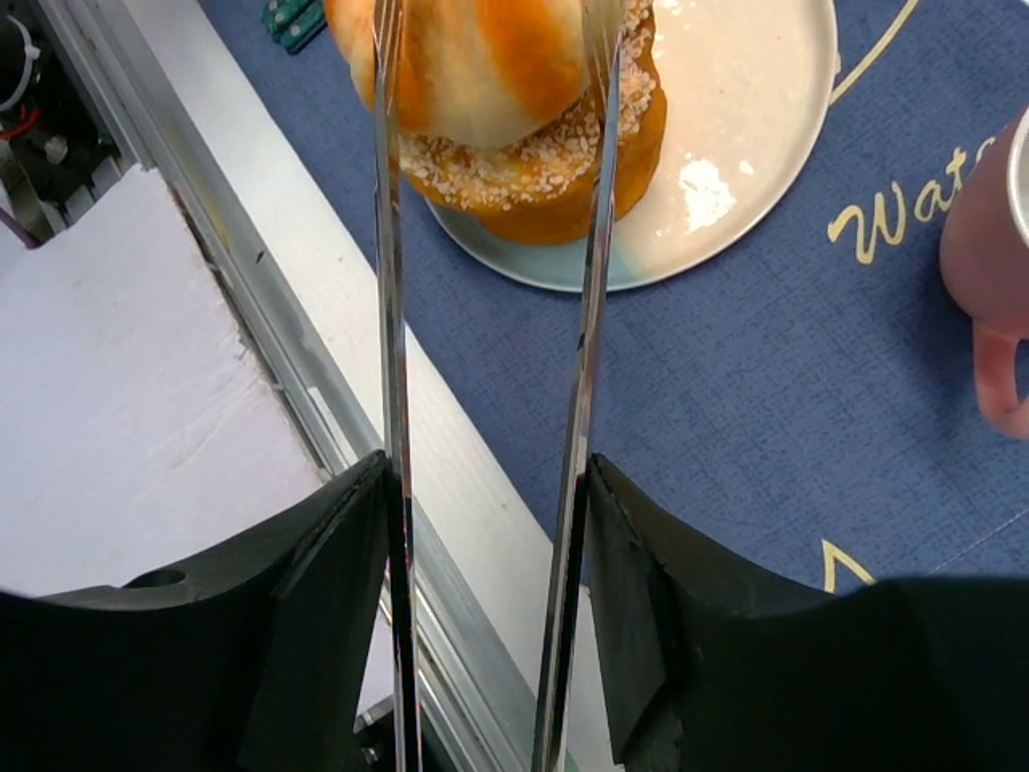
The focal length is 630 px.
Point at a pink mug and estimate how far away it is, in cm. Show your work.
Pixel: (984, 248)
Endpoints: (984, 153), (984, 417)
Size in pixels = 417 − 153 = 264 px
Actual size ≈ 8.5 cm
Distance from the camera = focal length × actual size / size in pixels = 630 × 8.5 / 264 = 20.3 cm
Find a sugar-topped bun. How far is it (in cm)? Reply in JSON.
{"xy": [491, 68], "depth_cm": 19.4}
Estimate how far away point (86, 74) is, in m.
0.446
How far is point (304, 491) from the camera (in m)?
0.363
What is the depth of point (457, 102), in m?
0.206
